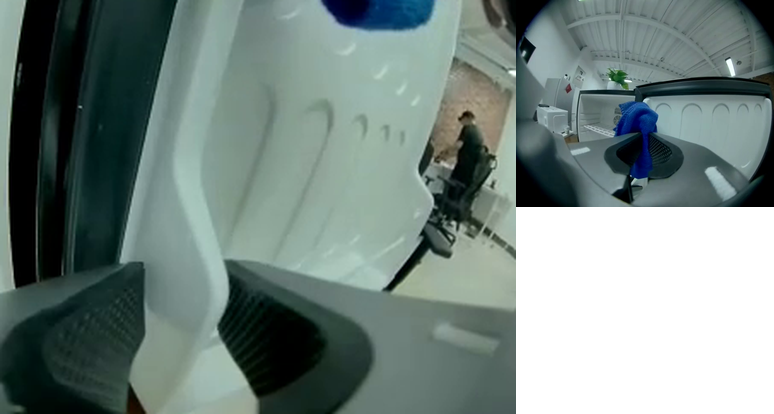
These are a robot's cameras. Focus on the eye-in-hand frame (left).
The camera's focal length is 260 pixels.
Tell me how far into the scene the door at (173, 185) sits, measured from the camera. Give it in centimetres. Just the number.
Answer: 8.5
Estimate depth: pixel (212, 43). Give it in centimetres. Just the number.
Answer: 6.9
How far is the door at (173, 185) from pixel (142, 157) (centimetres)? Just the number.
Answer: 1.6
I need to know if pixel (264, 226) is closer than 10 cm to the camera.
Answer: no
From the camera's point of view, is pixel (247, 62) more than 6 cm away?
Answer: yes
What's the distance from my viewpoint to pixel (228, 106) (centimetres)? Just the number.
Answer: 11.1
